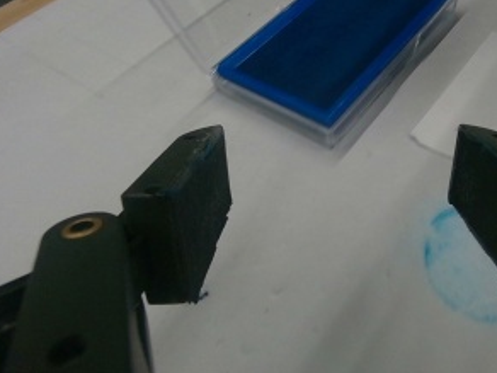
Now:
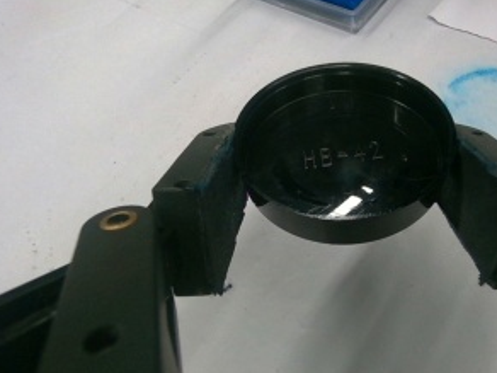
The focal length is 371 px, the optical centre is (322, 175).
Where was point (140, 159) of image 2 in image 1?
hidden
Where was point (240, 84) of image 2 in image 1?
hidden
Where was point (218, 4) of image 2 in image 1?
[187, 100]
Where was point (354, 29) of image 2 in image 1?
[330, 145]
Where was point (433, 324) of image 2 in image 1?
out of view
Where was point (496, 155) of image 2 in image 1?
on the gripper
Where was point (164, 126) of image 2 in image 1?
hidden
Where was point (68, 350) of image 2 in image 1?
on the gripper
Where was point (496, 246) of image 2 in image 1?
on the gripper
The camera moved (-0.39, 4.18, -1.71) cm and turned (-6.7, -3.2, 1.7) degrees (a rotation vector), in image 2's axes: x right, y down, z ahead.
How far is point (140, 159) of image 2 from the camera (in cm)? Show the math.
In image 1: hidden, so can't triangulate
Depth by eye ≈ 18.5 cm
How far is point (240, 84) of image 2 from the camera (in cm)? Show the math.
In image 1: hidden, so can't triangulate
Depth by eye ≈ 19.8 cm
